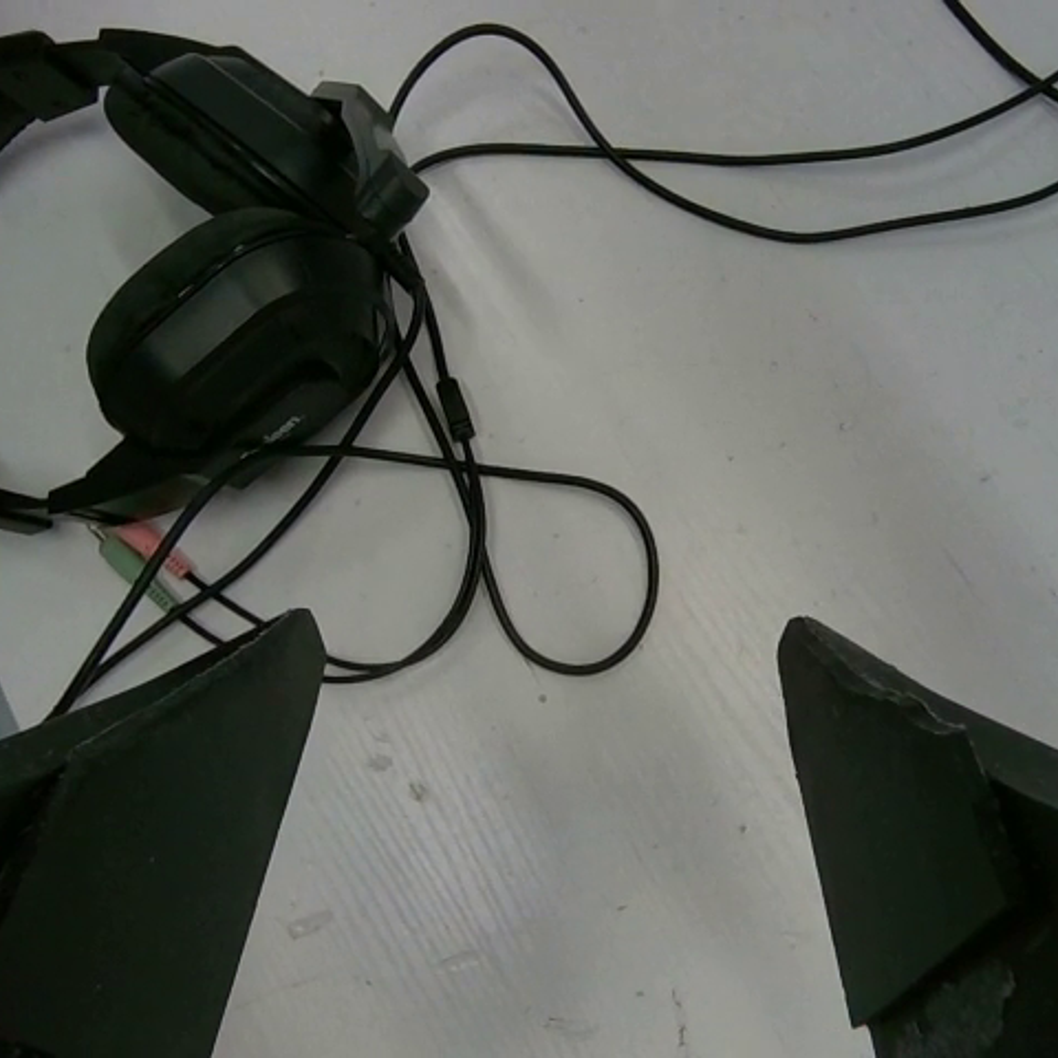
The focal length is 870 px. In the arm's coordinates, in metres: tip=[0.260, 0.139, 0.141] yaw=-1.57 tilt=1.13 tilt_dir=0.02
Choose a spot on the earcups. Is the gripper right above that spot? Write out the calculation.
Earcups: at (245, 329)
Where the gripper would land: (584, 691)
Offset right in the picture ≈ -0.089 m
Offset up in the picture ≈ 0.091 m
Picture right, in the arm's axes = (cos(yaw), sin(yaw)) = (cos(-1.57), sin(-1.57)) = (0.001, -1.000)
Picture up, in the arm's axes = (-sin(yaw), cos(yaw)) = (1.000, 0.001)
Move = offset right · picture right + offset up · picture up = -0.089 · (0.001, -1.000) + 0.091 · (1.000, 0.001) = (0.091, 0.089) m
New position = tip + move = (0.260, 0.139) + (0.091, 0.089) = (0.351, 0.228) m
Distance to move = √(0.091² + 0.089²) = 0.127 m
Lined up (within 0.02 m)? 0.127 ≥ 0.02, so no
